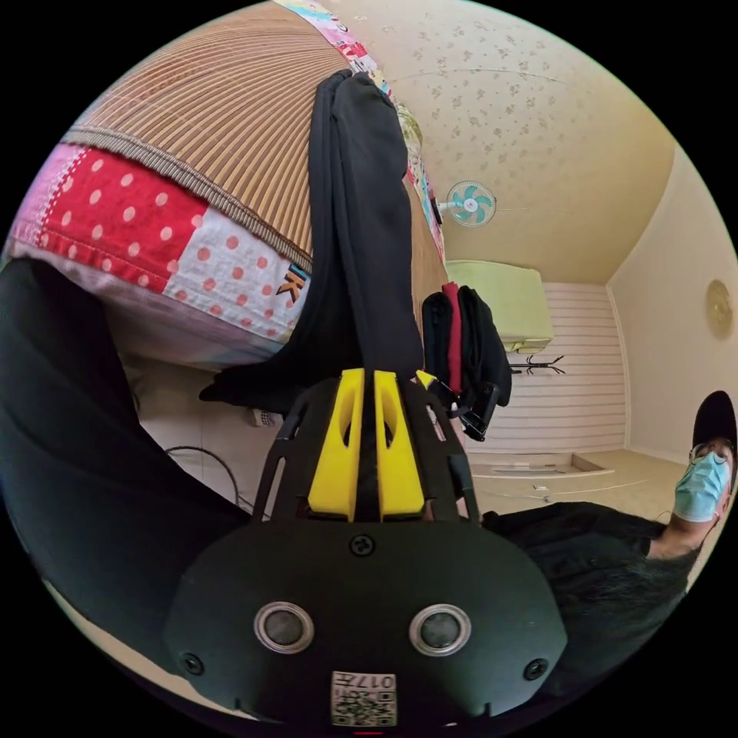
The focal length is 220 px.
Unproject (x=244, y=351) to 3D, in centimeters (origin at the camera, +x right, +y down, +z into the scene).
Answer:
(-12.5, -2.5, 19.2)

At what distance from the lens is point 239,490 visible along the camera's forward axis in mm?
646

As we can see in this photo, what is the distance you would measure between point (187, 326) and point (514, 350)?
2619 millimetres

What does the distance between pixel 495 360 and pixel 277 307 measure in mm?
586

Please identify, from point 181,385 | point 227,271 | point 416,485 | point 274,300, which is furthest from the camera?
point 181,385

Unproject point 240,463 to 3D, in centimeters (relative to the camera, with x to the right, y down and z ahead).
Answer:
(-47.7, 31.3, 66.7)

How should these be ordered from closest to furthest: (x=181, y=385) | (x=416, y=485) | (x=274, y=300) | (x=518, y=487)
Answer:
(x=416, y=485), (x=274, y=300), (x=181, y=385), (x=518, y=487)

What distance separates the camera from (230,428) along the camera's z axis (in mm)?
644

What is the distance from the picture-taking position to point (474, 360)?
536mm

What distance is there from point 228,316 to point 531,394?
8.690ft

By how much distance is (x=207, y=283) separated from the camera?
105 millimetres

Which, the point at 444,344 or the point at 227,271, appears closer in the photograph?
the point at 227,271

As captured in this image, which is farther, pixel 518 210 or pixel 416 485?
pixel 518 210

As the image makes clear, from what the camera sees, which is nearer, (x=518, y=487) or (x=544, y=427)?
(x=518, y=487)

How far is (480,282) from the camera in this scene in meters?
1.888

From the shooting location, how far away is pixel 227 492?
0.602 metres

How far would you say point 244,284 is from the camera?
12.5 centimetres

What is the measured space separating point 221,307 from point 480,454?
2.541 meters

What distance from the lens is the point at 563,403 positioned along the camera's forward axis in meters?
1.861

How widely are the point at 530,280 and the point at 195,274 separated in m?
2.602

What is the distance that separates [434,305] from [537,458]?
2444 mm

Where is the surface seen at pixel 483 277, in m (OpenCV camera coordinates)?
(1.128, -1.000, 1.878)

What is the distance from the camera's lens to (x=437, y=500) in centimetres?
6.2
